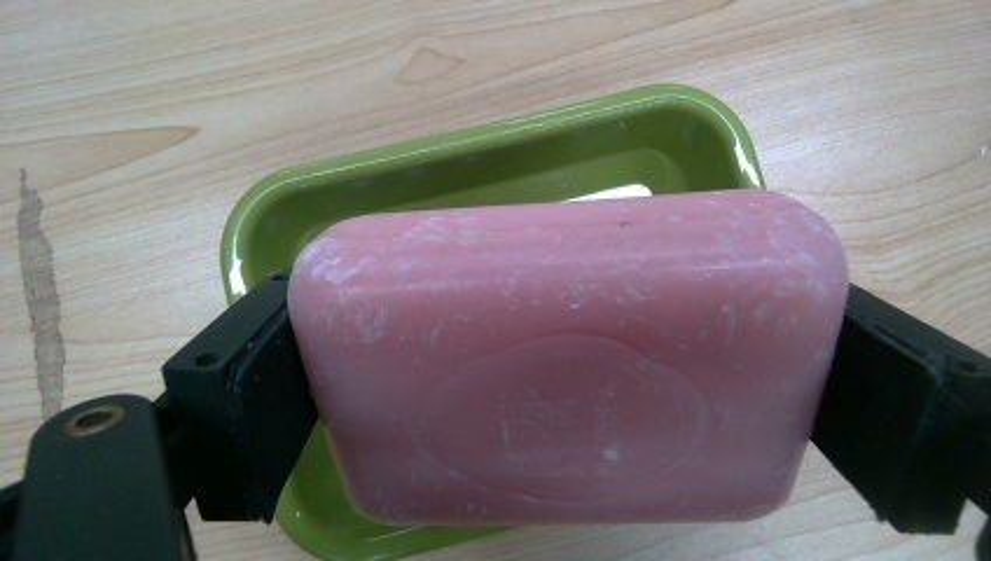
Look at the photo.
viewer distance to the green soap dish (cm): 13.2
